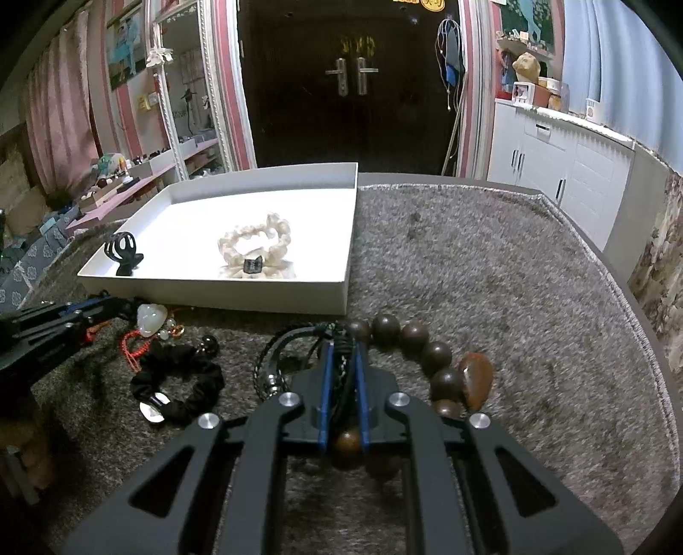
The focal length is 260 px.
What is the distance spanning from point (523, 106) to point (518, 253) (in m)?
1.15

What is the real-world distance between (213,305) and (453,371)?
17.7 cm

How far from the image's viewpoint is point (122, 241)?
0.24 meters

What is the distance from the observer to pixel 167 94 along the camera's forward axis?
1076mm

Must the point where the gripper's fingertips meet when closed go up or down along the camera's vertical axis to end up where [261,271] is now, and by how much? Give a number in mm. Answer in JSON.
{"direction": "up", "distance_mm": 44}

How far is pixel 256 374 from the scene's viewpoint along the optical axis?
141 millimetres

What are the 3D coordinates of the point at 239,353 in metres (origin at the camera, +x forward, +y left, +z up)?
(0.165, 0.070, -0.050)

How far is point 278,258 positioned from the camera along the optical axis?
20.6cm

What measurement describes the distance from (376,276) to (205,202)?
1.007 feet

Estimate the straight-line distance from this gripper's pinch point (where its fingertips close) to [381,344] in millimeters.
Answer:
44

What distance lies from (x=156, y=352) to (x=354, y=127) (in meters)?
1.77

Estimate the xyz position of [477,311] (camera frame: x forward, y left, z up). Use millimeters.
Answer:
(180, -103, -24)

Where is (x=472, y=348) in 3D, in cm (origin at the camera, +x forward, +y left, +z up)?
(15.7, -8.8, -4.5)

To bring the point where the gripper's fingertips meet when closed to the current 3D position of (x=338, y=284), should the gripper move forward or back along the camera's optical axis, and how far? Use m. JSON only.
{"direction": "forward", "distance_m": 0.034}

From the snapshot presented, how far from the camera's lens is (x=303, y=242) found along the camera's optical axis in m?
0.26

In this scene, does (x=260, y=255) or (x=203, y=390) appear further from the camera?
(x=260, y=255)

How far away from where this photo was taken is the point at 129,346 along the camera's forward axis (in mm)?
167

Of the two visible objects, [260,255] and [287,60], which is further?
[287,60]

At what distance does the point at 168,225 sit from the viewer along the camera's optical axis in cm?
32.2

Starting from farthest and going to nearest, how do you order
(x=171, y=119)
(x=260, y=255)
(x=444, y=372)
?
(x=171, y=119), (x=260, y=255), (x=444, y=372)

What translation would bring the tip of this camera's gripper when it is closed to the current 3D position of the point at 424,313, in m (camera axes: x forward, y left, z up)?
(0.054, -0.058, 0.013)

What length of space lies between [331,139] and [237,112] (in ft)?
2.19

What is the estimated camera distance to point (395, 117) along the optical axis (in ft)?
4.79

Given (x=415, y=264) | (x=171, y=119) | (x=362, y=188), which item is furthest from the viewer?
(x=171, y=119)

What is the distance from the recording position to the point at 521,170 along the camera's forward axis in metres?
0.96

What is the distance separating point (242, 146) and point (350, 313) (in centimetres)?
174.2
